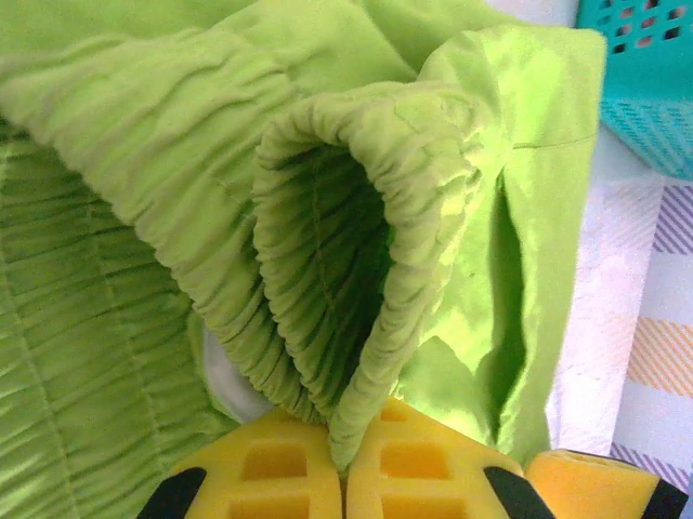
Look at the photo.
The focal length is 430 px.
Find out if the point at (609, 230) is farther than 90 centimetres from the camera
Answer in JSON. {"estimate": false}
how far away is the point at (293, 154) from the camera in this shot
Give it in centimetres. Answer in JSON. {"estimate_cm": 6.1}
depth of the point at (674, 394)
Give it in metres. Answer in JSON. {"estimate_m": 0.528}
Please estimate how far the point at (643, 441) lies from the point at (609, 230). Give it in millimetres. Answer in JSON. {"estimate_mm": 335}
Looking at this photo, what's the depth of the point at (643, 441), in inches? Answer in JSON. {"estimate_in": 21.5}
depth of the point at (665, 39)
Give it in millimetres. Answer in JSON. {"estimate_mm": 231}
